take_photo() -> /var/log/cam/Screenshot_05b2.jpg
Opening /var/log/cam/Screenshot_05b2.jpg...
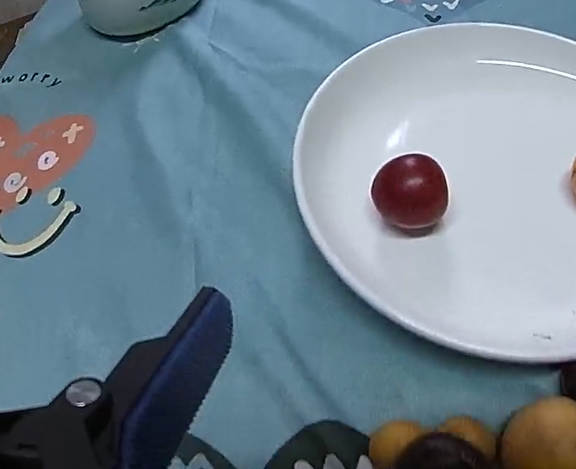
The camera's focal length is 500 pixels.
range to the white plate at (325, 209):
26.2 cm
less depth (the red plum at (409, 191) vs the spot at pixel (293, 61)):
The red plum at (409, 191)
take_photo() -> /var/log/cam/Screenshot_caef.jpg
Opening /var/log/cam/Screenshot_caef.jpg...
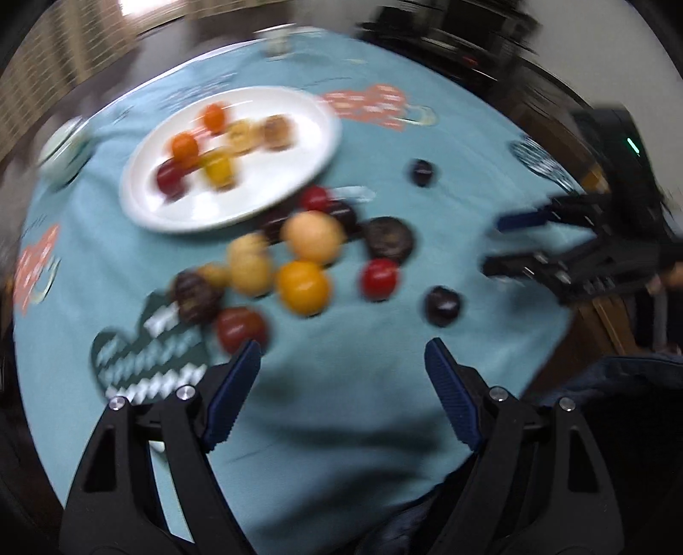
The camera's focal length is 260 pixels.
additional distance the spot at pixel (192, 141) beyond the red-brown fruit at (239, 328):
6.9 cm
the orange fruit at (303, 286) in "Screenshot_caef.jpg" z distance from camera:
17.8 cm
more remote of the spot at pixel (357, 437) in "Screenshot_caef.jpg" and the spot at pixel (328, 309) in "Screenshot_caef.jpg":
The spot at pixel (328, 309) in "Screenshot_caef.jpg"
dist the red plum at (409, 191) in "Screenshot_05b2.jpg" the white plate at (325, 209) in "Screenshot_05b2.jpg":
4.7 cm
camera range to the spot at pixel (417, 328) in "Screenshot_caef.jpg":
19.7 cm
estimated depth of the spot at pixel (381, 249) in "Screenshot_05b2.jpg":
25.9 cm
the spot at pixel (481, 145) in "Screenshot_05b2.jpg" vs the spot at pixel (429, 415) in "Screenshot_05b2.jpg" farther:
The spot at pixel (481, 145) in "Screenshot_05b2.jpg"
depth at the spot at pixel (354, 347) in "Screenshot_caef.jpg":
18.8 cm
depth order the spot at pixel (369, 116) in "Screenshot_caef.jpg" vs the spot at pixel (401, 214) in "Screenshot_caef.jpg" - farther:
The spot at pixel (369, 116) in "Screenshot_caef.jpg"
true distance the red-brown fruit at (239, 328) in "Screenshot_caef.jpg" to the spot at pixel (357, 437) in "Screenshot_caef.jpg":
11.0 cm
